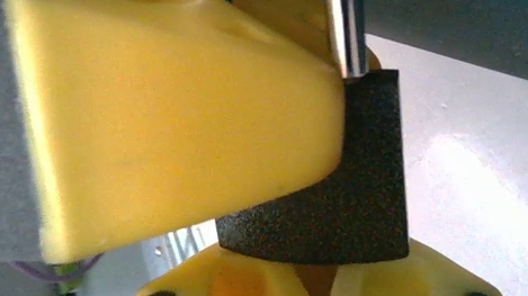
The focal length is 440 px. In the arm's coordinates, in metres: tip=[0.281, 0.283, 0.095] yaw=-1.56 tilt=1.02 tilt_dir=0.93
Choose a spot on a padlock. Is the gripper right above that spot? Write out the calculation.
Padlock: at (342, 190)
Going straight down, the gripper lands at: (516, 198)
Error right in the picture ≈ 0.027 m (measured in the arm's xy plane; from this camera angle, the point appears left of the landing spot)
Error up in the picture ≈ 0.016 m
Picture right, in the arm's axes = (cos(yaw), sin(yaw)) = (cos(-1.56), sin(-1.56)) = (0.011, -1.000)
Picture up, in the arm's axes = (-sin(yaw), cos(yaw)) = (1.000, 0.011)
Move = error right × picture right + error up × picture up = 0.027 × (0.011, -1.000) + 0.016 × (1.000, 0.011) = (0.016, -0.027) m
Target = tip + move = (0.281, 0.283) + (0.016, -0.027) = (0.297, 0.256) m
Length of the move = √(0.016² + (-0.027)²) = 0.031 m
Lined up (within 0.02 m)? 0.031 ≥ 0.02, so no
